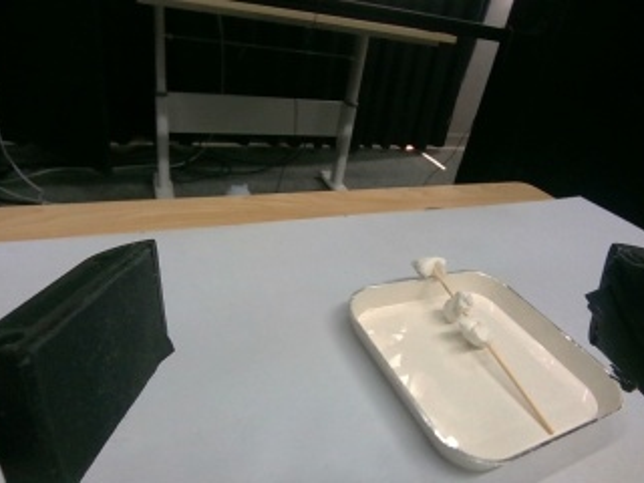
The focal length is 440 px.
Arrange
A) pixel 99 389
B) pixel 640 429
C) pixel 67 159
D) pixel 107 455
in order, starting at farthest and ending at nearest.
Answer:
pixel 67 159, pixel 640 429, pixel 107 455, pixel 99 389

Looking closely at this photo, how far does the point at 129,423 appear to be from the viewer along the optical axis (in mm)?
229

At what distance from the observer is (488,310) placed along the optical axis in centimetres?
35.6

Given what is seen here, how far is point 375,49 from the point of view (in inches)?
83.72

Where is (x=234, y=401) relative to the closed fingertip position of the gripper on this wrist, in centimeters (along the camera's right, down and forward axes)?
(-6.3, 8.3, 13.7)

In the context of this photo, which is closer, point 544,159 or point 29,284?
point 29,284

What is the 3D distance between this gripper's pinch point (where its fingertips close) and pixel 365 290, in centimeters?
21.7

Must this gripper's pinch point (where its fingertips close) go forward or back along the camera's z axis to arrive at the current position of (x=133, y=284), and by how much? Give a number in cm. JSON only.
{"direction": "back", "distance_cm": 3.4}

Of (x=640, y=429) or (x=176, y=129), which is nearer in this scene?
(x=640, y=429)

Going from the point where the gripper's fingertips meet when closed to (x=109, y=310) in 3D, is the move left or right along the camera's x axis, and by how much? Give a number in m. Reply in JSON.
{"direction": "left", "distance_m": 0.048}

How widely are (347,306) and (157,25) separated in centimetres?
140.6

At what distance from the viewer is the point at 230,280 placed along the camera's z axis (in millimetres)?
342

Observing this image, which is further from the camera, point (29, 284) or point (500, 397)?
point (29, 284)

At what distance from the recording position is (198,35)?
5.178 ft

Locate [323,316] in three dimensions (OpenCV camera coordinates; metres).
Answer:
(0.001, 0.056, 0.323)

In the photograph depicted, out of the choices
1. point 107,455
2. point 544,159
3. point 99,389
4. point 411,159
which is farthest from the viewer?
point 411,159

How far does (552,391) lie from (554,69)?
1113mm

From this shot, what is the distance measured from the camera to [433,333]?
323 millimetres

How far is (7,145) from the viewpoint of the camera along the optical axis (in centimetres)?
156.4

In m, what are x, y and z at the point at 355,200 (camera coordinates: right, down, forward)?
(0.042, -0.052, 0.547)

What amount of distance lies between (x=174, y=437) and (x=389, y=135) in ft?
7.793

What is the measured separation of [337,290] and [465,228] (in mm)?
204

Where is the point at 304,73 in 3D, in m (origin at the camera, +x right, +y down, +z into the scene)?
(-0.068, -0.686, 1.785)

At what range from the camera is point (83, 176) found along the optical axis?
1707 mm

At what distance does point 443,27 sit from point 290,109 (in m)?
0.743

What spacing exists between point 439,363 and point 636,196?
34.67 inches

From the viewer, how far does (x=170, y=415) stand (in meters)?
0.237
